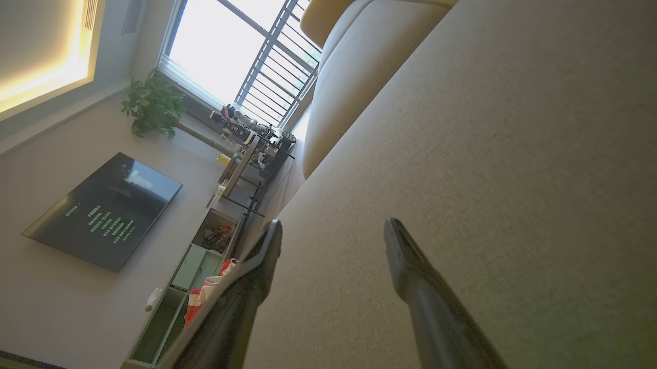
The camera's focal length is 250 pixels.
Input: Which is the far one, the point at (204, 251) or the point at (203, 54)?
Output: I'd go with the point at (203, 54).
Input: In three-dimensional space, how far apart are the point at (278, 26) and the point at (559, 322)? Give it in feet.
Output: I'd say 14.4 ft.
Input: Does the camera see the point at (457, 177) from a shorter distance than the point at (278, 26)? Write 1 for yes and 0 for no.
Output: 1
